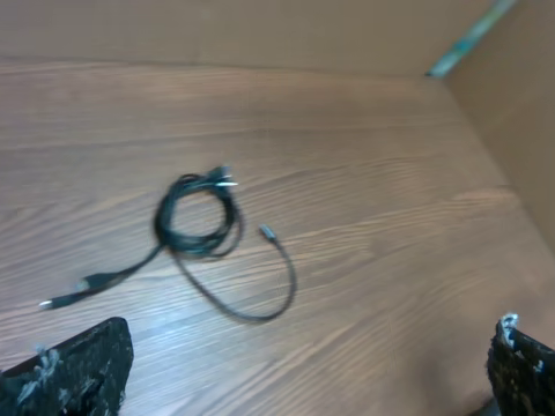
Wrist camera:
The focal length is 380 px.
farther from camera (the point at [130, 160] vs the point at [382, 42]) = The point at [382, 42].
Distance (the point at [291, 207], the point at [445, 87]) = 28.6 inches.
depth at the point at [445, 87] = 42.1 inches.
